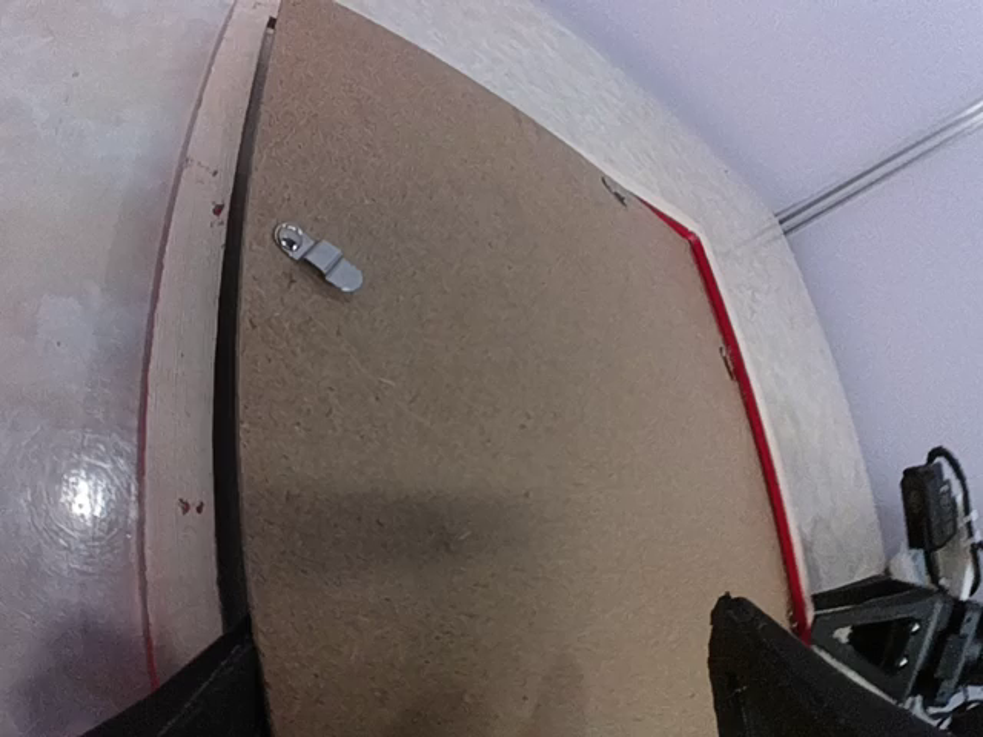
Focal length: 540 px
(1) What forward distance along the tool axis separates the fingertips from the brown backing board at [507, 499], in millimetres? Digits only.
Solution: 55
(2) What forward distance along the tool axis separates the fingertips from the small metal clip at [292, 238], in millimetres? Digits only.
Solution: 72
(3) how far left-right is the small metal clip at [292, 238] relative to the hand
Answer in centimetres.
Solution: left 5.3
